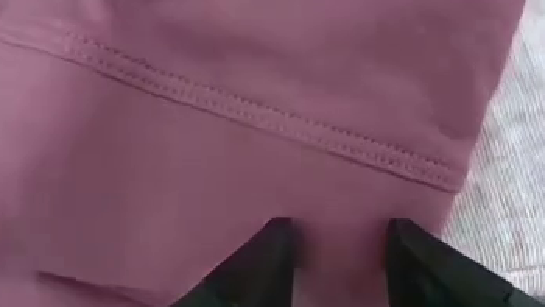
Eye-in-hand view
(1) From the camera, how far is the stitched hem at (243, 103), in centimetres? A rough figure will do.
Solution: 10 cm
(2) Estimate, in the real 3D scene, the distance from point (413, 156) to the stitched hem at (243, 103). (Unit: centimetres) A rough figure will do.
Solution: 4 cm
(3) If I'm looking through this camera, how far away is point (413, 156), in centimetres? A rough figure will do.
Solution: 10 cm
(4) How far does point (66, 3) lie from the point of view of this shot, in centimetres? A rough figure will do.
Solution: 10 cm
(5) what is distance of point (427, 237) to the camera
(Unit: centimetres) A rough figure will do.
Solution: 9 cm
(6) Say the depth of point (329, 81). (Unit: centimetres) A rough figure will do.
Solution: 10 cm
